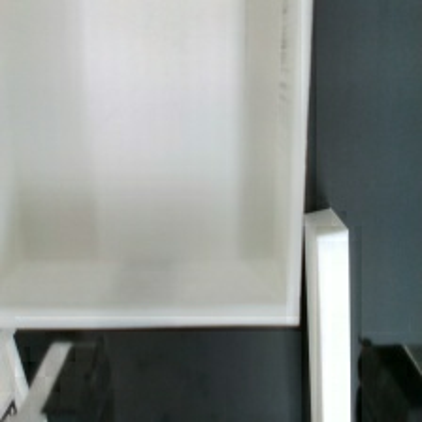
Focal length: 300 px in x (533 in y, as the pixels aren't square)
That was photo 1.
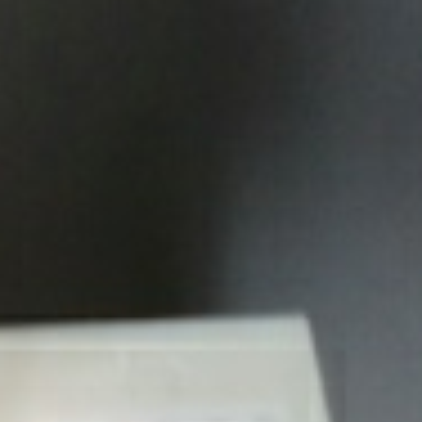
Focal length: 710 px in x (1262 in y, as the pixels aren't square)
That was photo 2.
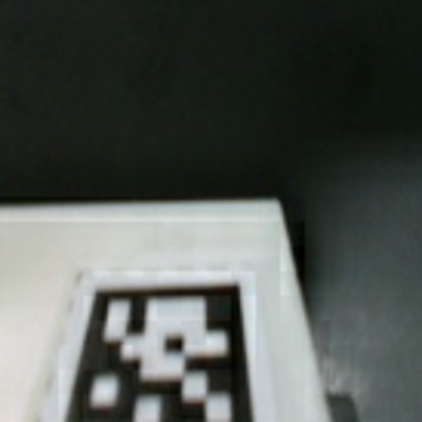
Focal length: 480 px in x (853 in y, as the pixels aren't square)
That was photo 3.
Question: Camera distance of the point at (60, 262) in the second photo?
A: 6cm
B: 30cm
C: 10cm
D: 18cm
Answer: C

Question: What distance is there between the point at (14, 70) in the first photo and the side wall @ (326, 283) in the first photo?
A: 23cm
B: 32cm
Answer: A

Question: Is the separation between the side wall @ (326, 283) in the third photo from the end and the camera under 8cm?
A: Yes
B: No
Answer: B

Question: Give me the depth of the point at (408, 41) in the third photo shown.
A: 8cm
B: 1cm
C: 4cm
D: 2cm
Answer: A

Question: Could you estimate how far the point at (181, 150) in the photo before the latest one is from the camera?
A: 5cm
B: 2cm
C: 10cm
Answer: C

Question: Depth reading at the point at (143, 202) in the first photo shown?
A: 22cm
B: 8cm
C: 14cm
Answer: A

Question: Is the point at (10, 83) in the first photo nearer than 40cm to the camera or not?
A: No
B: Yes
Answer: B

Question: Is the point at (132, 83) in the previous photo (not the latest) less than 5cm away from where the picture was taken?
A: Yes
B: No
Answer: B

